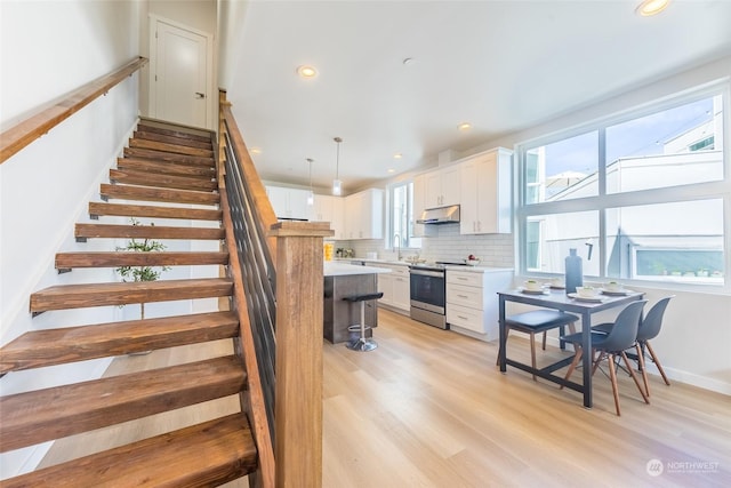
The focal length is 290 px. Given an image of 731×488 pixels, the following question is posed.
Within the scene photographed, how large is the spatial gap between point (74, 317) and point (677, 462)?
12.7 ft

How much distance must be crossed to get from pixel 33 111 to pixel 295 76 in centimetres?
186

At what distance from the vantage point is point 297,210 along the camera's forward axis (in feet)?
21.6

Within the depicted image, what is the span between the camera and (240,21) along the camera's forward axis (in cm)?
226

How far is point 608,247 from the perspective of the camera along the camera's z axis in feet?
10.5

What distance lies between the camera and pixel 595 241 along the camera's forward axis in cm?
330

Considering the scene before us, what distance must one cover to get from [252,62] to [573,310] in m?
3.34

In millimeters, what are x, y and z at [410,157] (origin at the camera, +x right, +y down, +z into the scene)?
(800, -1540, 5137)

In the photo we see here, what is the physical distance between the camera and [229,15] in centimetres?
297

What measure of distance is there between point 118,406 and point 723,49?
15.3 ft

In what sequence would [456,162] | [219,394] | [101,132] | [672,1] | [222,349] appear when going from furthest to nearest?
[456,162] → [222,349] → [101,132] → [672,1] → [219,394]

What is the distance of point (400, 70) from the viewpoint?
2613 millimetres

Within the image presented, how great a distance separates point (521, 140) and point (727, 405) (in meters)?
3.22

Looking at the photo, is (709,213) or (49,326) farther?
(709,213)

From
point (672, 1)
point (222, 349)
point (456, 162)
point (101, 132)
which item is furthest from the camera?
point (456, 162)

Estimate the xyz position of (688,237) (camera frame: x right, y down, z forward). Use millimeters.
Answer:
(2979, -63, 2674)

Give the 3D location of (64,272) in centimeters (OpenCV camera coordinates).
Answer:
(-188, 18, 181)

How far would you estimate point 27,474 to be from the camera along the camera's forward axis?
102 centimetres

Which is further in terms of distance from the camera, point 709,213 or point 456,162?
point 456,162

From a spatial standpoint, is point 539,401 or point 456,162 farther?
point 456,162

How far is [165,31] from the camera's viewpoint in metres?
4.35

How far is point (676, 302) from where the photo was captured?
2.65 meters

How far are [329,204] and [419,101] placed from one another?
4.39 meters
